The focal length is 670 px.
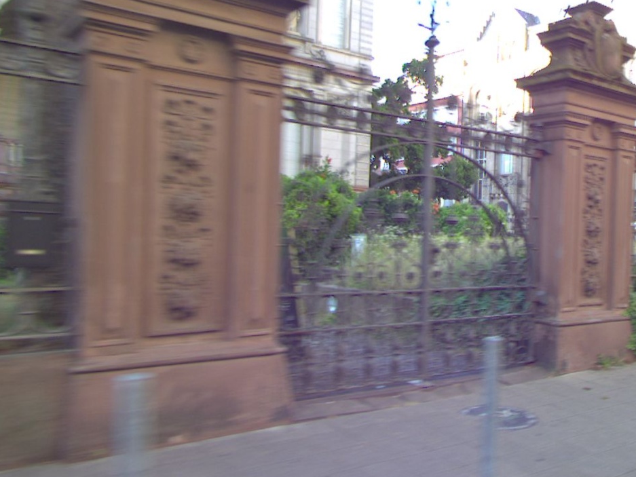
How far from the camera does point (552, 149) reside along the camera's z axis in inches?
249

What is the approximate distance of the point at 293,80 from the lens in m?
4.82

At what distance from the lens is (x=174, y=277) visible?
4442 millimetres

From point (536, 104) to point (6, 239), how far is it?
476cm

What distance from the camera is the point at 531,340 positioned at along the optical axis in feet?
21.1

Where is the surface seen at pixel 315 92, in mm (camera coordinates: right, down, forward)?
(-1, -1035, 5035)

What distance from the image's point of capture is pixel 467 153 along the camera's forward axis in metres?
5.86

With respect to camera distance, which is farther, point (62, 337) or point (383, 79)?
point (383, 79)

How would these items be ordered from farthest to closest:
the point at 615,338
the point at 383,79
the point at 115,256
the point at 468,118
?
the point at 615,338 > the point at 468,118 > the point at 383,79 > the point at 115,256

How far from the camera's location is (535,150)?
624 centimetres

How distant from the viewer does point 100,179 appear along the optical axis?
414cm

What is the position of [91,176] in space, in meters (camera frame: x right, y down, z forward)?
(-1.25, -0.34, 4.11)

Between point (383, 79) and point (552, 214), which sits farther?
point (552, 214)

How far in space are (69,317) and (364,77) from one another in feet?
8.68

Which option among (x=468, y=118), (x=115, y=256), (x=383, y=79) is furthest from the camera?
(x=468, y=118)

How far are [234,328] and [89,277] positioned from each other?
935mm

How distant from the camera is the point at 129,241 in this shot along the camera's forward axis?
13.9 ft

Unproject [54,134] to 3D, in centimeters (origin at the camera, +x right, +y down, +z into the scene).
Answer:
(-167, -65, 475)

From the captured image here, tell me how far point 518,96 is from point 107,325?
13.2 feet

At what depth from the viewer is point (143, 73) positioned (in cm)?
430

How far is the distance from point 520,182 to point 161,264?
3482 mm

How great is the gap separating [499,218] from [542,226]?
25.9 inches

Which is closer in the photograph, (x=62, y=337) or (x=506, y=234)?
(x=62, y=337)
